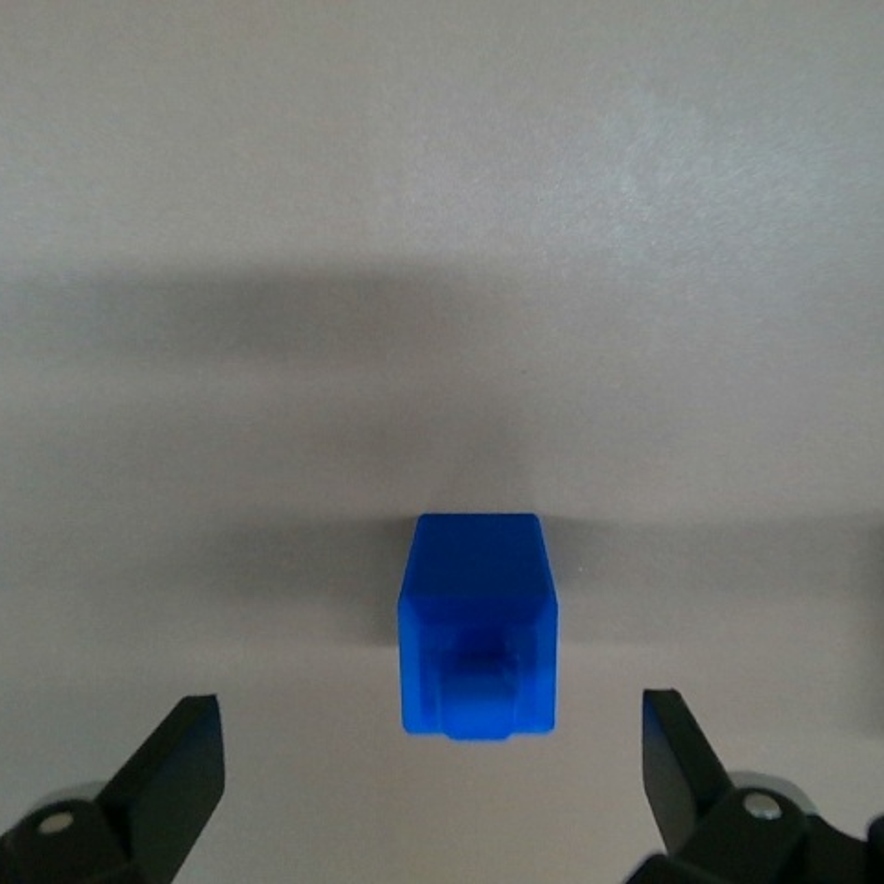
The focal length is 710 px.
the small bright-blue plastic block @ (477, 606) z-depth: 20.0 centimetres.
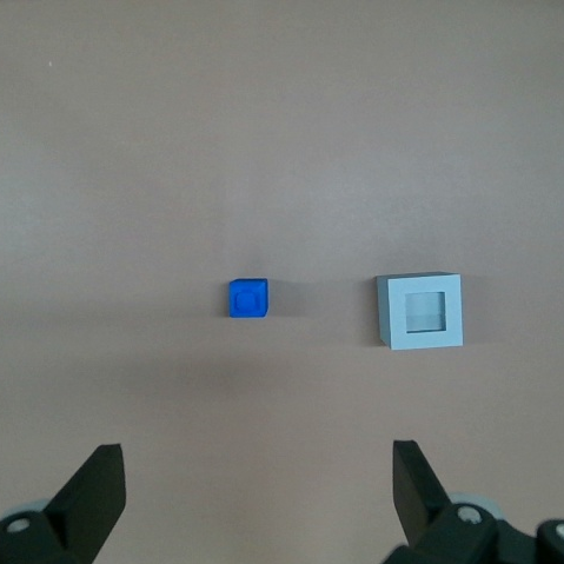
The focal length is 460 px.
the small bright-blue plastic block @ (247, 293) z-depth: 57.5 centimetres.
